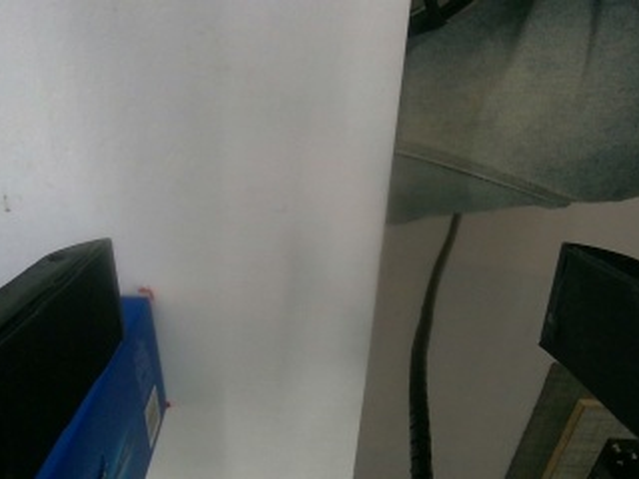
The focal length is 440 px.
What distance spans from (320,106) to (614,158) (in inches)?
10.12

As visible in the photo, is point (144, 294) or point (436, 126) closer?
point (144, 294)

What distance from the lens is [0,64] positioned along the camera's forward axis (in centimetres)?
20.6

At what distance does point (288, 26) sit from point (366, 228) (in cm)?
11.6

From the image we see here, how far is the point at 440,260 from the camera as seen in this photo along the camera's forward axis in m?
1.005

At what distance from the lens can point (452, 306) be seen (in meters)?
1.063

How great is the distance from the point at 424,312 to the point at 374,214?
865mm

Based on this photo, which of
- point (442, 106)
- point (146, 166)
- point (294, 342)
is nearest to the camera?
point (146, 166)

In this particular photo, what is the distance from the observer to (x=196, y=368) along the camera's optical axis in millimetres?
291

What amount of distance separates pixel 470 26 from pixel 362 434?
1147 millimetres

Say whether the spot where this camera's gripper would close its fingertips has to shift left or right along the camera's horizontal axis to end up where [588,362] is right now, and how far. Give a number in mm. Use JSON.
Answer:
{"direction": "right", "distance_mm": 50}

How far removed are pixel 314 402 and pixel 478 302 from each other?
847mm

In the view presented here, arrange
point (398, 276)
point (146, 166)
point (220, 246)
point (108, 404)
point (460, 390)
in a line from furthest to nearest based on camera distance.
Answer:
1. point (460, 390)
2. point (398, 276)
3. point (220, 246)
4. point (146, 166)
5. point (108, 404)

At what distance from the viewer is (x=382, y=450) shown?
4.202 feet

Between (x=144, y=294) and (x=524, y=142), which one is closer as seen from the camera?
(x=144, y=294)

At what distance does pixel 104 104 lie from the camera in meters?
0.217

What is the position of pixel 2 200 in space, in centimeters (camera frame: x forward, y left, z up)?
(23.4, 18.1, 2.2)

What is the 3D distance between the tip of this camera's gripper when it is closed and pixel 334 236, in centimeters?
14.3

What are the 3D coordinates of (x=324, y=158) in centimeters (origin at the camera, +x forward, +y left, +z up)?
(23.8, -0.2, 4.4)

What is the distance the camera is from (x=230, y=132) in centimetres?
22.8

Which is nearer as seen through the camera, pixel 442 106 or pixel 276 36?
pixel 276 36

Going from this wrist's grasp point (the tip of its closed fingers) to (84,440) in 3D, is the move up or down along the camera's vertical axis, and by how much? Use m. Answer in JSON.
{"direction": "down", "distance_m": 0.078}

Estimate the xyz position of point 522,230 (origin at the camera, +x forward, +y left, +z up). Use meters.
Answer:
(0.996, -0.448, 0.020)

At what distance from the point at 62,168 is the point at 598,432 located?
4.746 ft

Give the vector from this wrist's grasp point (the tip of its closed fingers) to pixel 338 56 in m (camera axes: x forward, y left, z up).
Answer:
(0.103, -0.008, 0.099)

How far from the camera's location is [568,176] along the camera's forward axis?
1.186 ft

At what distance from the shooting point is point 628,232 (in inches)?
40.18
